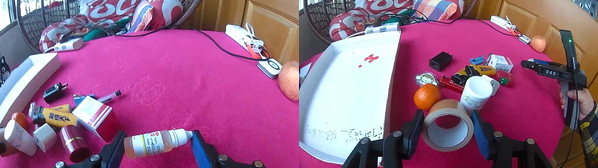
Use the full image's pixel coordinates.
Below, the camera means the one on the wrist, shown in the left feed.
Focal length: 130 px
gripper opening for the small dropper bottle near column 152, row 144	2 centimetres
